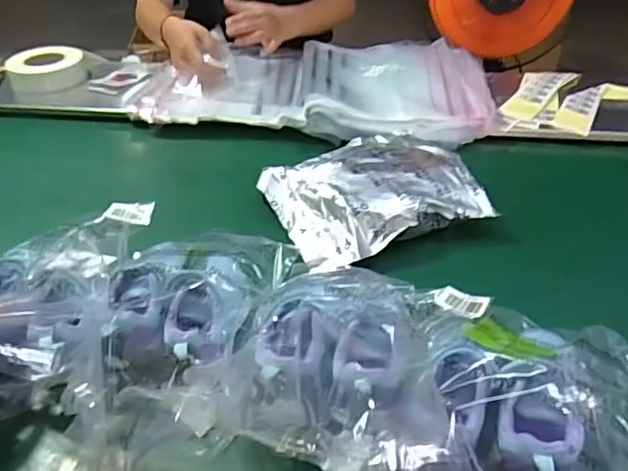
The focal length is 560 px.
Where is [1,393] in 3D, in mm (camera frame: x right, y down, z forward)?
(-280, 142, 487)

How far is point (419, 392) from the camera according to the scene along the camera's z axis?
1.510 ft

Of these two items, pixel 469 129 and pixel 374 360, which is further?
pixel 469 129

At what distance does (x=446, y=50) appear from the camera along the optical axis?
1.048 m

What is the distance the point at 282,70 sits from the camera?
3.424 ft

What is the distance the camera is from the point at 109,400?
0.474 meters

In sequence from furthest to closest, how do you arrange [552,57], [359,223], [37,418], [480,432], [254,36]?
[552,57] > [254,36] > [359,223] > [37,418] > [480,432]

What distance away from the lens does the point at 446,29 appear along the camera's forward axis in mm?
1140

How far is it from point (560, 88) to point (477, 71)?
0.142 metres

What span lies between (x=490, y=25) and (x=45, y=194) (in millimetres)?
881

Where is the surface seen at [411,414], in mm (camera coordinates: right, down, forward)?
(78, 144, 455)

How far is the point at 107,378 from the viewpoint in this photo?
0.479 m

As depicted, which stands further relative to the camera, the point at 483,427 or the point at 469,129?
the point at 469,129

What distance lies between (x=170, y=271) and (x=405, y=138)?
17.39 inches

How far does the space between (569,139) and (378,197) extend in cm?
41.9

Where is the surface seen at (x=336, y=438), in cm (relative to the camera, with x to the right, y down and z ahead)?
(1.8, 16.7, 46.0)

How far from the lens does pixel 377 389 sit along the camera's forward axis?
1.547 ft

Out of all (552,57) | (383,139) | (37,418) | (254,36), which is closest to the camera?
(37,418)

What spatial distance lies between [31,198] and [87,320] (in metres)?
0.342

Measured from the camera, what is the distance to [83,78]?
1049 millimetres

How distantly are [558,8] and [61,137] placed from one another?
3.111 ft

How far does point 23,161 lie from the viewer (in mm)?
874

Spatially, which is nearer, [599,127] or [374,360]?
[374,360]
